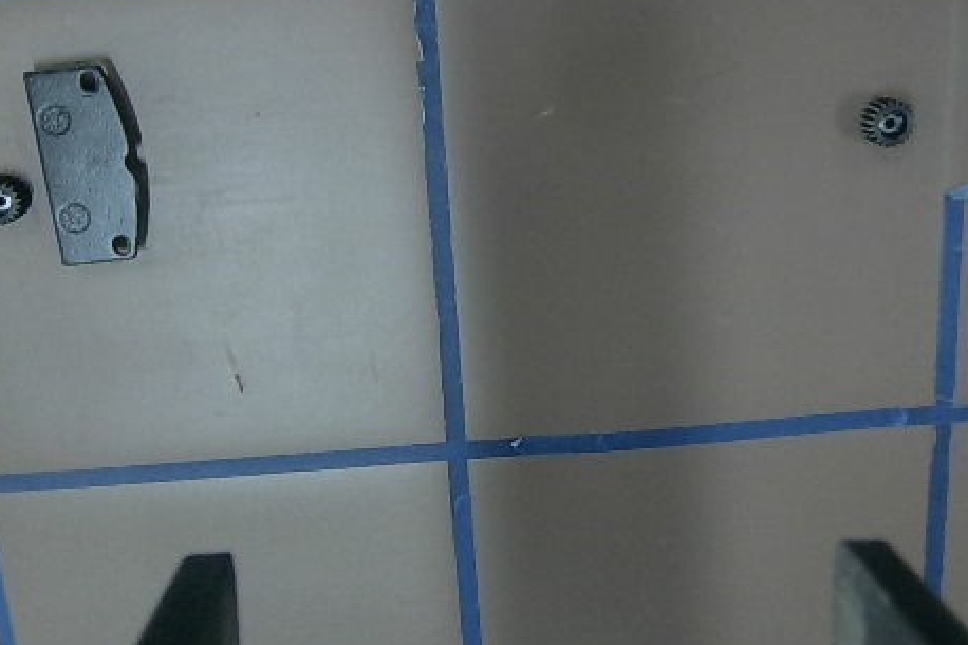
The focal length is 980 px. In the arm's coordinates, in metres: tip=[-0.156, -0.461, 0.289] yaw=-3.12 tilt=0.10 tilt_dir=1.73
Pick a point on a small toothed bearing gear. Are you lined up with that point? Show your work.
Small toothed bearing gear: pixel (7, 193)
Spot straight below the gripper: (473, 205)
Error right in the picture ≈ -0.210 m
Error up in the picture ≈ 0.014 m
Picture right, in the arm's axes = (cos(yaw), sin(yaw)) = (cos(-3.12), sin(-3.12)) = (-1.000, -0.022)
Picture up, in the arm's axes = (-sin(yaw), cos(yaw)) = (0.022, -1.000)
Move = error right × picture right + error up × picture up = -0.210 × (-1.000, -0.022) + 0.014 × (0.022, -1.000) = (0.210, -0.009) m
Target = tip + move = (-0.156, -0.461) + (0.210, -0.009) = (0.054, -0.470) m
Length of the move = √(0.210² + (-0.009)²) = 0.210 m
Lined up (within 0.02 m)? 0.210 ≥ 0.02, so no
